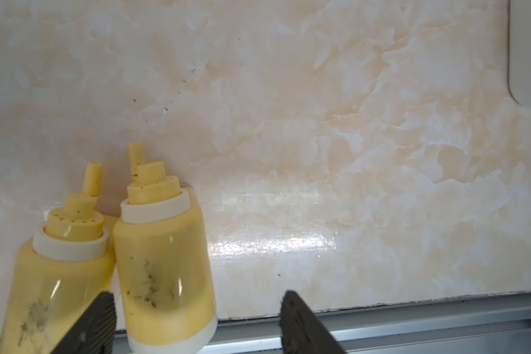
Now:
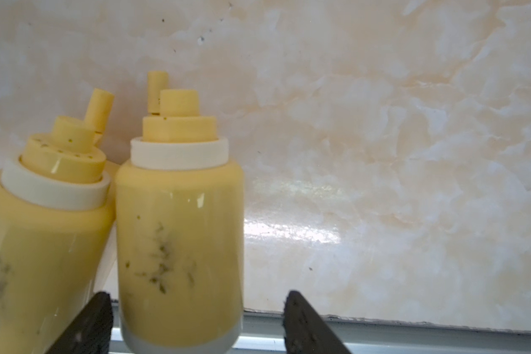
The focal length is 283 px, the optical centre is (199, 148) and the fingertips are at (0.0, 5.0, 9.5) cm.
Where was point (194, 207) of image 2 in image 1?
[168, 243]
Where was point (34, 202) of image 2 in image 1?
[58, 259]
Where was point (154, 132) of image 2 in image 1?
[136, 197]
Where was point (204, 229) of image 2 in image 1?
[177, 259]
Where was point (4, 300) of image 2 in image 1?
[46, 331]
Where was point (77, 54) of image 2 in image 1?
[71, 135]
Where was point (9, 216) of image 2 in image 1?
[42, 272]
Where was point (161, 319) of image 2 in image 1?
[155, 327]
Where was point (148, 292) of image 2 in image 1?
[144, 309]
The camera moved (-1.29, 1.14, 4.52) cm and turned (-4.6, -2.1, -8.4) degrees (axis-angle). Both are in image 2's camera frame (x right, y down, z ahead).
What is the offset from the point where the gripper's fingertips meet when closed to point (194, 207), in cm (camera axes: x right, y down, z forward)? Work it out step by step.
Same point in image 1: (168, 243)
Lens distortion: small, but non-square pixels can throw off triangulation
Depth ≈ 8.5 cm
Right of the camera = (x − centre x) × depth ÷ focal length = (194 − 199) × 8.5 ÷ 283 = -0.2 cm
Down from the camera = (y − centre y) × depth ÷ focal length = (207 − 148) × 8.5 ÷ 283 = 1.8 cm
From the fingertips = (right, down, depth) − fingertips = (-0.2, 1.8, 8.5) − (0.0, 5.0, 9.5) = (-0.2, -3.2, -1.0) cm
Between the fingers? no
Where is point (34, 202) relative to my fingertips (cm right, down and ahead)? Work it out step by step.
Same point in image 1: (58, 259)
Lens distortion: small
Without the rotation = (58, 259) rotated by (4.6, 2.1, 8.4) degrees = (62, 212)
Parallax in x = 62 − 34 = 28 px
Pixels from centre = 62 − 199 = -137 px
Depth = (focal length × move right − pixels from centre × move ahead) ÷ parallax = (283 × (-1.29) − (-137) × 4.52) ÷ 28 = (-365.07 − (-619.24)) ÷ 28 = 254.17 ÷ 28 = 9.1 cm
Right of the camera = (x − centre x) × depth ÷ focal length = (34 − 199) × 9.1 ÷ 283 = -5.3 cm
Down from the camera = (y − centre y) × depth ÷ focal length = (202 − 148) × 9.1 ÷ 283 = 1.7 cm
From the fingertips = (right, down, depth) − fingertips = (-5.3, 1.7, 9.1) − (0.0, 5.0, 9.5) = (-5.3, -3.3, -0.4) cm
Between the fingers? no
